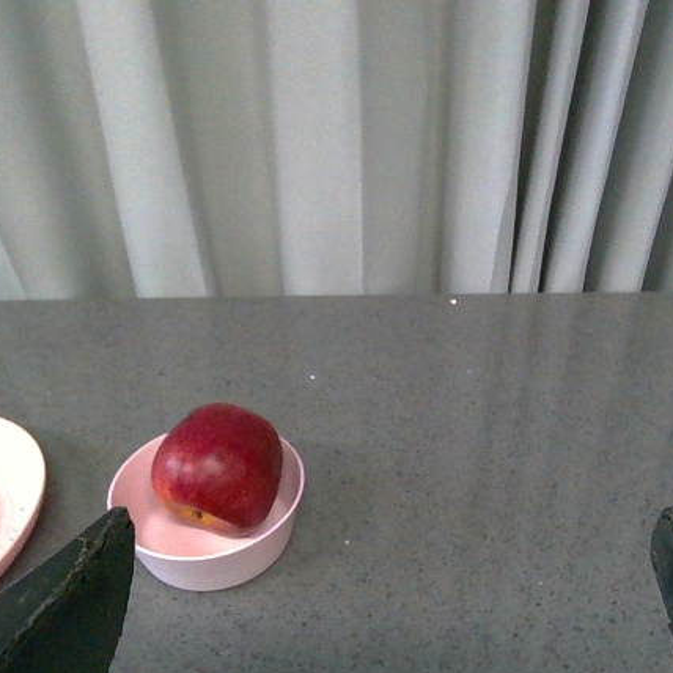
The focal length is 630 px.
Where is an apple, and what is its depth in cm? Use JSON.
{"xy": [217, 464], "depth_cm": 36.4}
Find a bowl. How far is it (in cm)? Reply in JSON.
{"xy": [220, 565], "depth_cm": 35.5}
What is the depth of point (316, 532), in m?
0.416
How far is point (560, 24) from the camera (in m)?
0.543
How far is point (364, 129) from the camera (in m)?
0.622
